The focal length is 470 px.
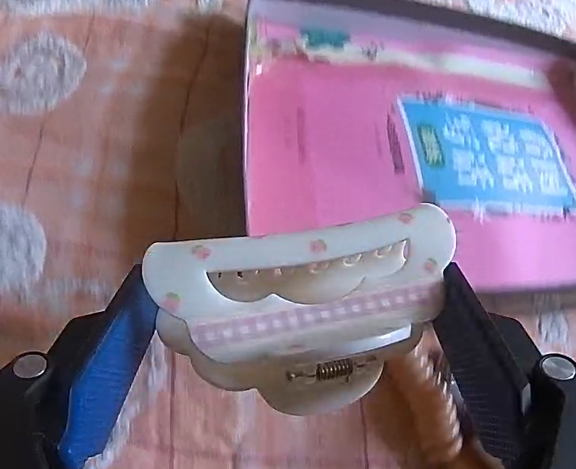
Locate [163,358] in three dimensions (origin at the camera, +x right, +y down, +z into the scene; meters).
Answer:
(-0.049, 0.050, 0.178)

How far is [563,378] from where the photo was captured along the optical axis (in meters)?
0.07

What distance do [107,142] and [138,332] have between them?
6.46 inches

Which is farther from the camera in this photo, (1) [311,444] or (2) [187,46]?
(2) [187,46]

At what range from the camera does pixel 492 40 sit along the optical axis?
1.078 ft

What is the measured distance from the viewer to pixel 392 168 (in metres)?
0.25

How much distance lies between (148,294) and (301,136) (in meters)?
0.17

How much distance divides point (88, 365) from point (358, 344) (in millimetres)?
58

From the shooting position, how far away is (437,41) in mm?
326

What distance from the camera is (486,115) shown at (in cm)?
29.2

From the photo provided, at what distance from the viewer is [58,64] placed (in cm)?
25.1

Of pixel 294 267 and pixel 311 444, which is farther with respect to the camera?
pixel 311 444

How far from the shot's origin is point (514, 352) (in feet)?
0.25

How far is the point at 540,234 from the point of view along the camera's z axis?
0.25 metres

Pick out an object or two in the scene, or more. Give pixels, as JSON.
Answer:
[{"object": "beige spiral hair tie", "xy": [434, 404]}]

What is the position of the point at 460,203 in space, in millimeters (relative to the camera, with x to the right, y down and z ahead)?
(95, -15, 247)

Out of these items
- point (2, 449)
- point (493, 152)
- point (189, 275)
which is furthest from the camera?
point (493, 152)

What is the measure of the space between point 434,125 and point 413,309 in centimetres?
20.0
